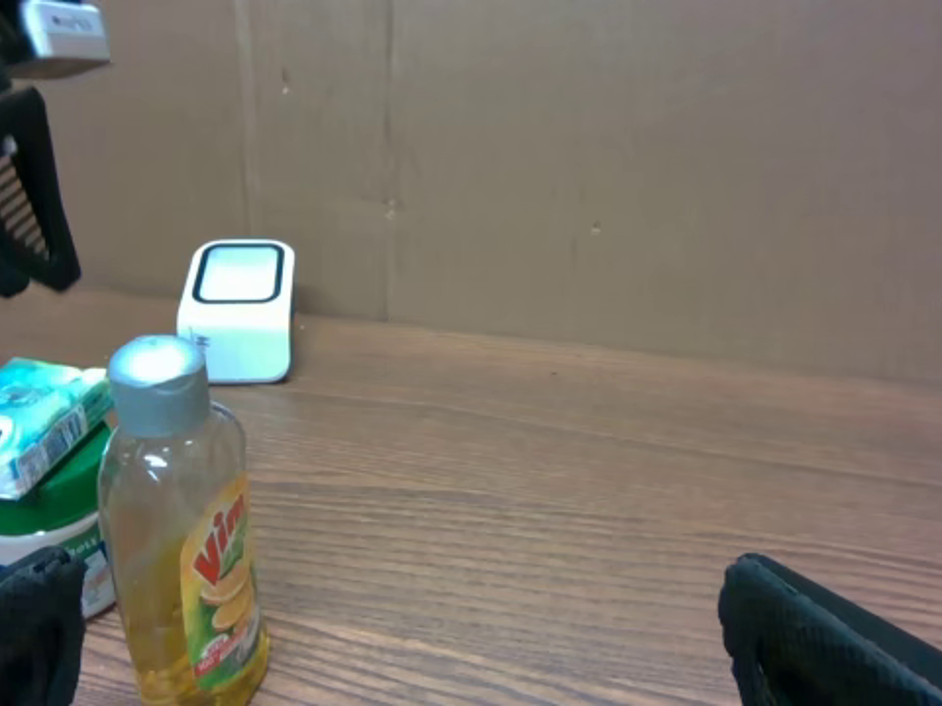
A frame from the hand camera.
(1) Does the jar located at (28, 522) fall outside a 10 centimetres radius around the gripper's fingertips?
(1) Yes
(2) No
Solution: (1) Yes
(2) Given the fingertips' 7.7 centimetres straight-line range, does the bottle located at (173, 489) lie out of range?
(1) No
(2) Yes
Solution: (2) Yes
